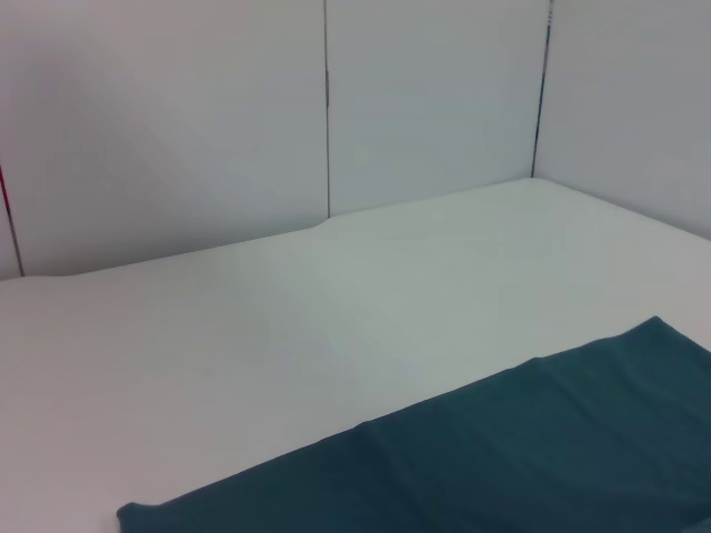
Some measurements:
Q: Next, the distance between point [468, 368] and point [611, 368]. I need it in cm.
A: 12.6 centimeters
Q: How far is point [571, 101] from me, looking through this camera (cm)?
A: 100.9 centimeters
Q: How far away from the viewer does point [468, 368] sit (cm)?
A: 60.7 centimeters
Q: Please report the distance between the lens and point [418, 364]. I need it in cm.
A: 61.2 centimeters
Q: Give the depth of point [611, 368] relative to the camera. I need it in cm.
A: 60.5 centimeters
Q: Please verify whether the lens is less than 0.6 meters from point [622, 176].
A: No
